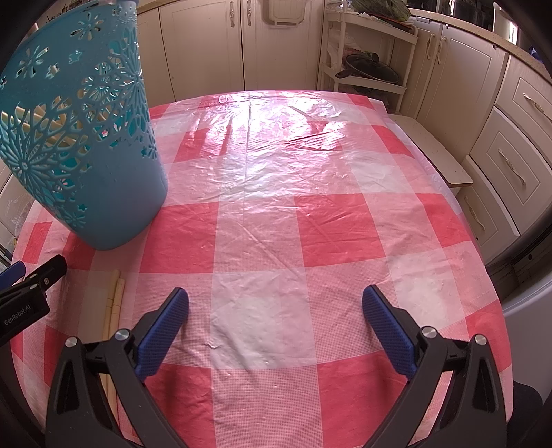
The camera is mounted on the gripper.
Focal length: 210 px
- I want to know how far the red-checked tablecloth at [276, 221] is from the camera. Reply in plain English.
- The red-checked tablecloth at [276, 221] has a depth from the camera of 14.2 cm.
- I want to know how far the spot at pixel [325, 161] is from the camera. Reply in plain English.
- The spot at pixel [325, 161] has a depth from the camera of 17.6 cm.
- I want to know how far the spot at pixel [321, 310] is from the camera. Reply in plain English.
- The spot at pixel [321, 310] has a depth from the camera of 10.8 cm.
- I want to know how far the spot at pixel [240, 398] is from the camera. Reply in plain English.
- The spot at pixel [240, 398] has a depth from the camera of 8.1 cm.
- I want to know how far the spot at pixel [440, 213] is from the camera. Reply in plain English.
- The spot at pixel [440, 213] has a depth from the camera of 14.3 cm.
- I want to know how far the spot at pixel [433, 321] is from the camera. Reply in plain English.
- The spot at pixel [433, 321] has a depth from the camera of 9.6 cm.
